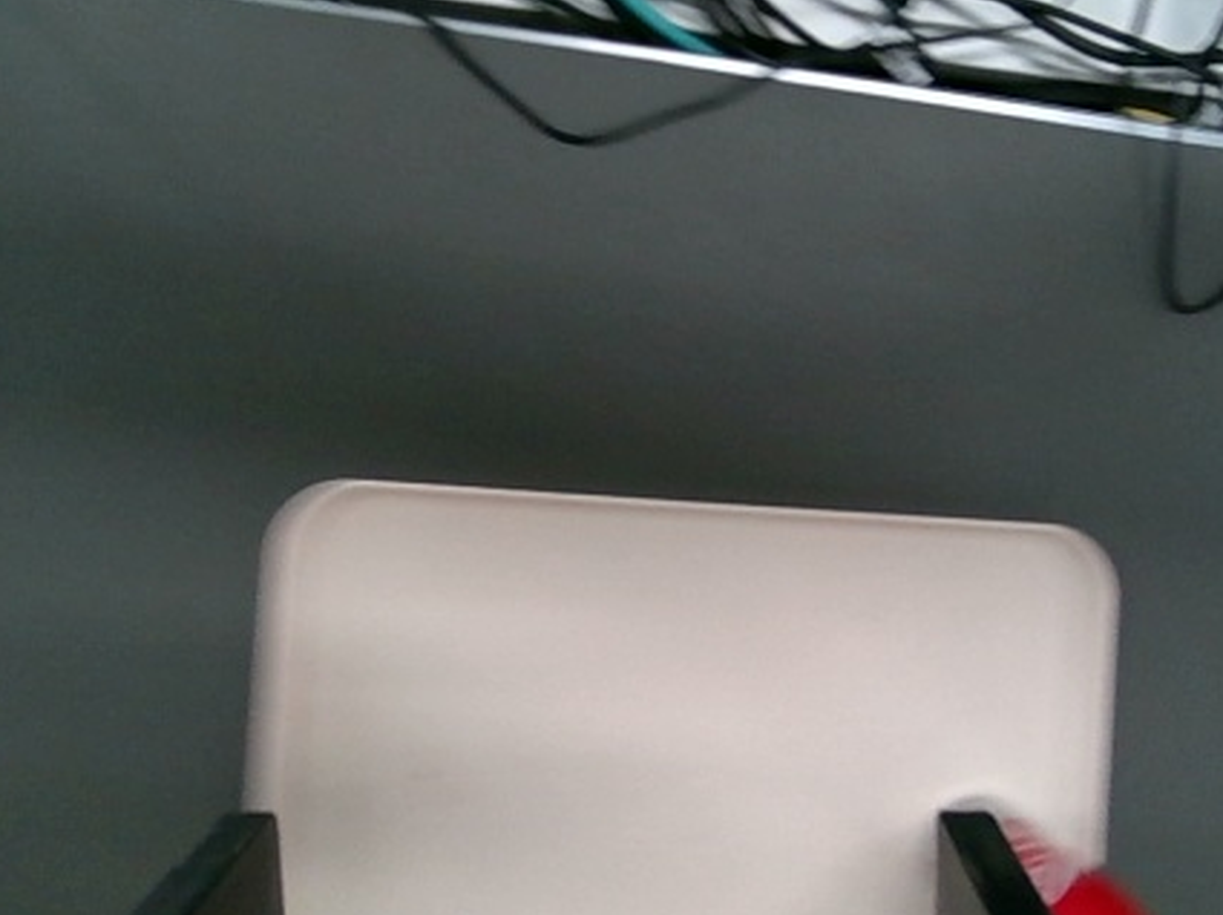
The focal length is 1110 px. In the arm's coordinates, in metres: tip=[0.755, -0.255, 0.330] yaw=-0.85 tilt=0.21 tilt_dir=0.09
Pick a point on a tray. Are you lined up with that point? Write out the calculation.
Tray: pixel (683, 683)
Spot straight below the gripper: (558, 604)
Error right in the image ≈ 0.054 m
Error up in the image ≈ -0.035 m
Image right, in the arm's axes = (cos(yaw), sin(yaw)) = (cos(-0.85), sin(-0.85)) = (0.660, -0.751)
Image up, in the arm's axes = (-sin(yaw), cos(yaw)) = (0.751, 0.660)
Move = error right × image right + error up × image up = 0.054 × (0.660, -0.751) + (-0.035) × (0.751, 0.660) = (0.009, -0.064) m
Target = tip + move = (0.755, -0.255) + (0.009, -0.064) = (0.764, -0.319) m
Distance to move = √(0.009² + (-0.064)²) = 0.065 m
Lined up (within 0.02 m)? 0.065 ≥ 0.02, so no
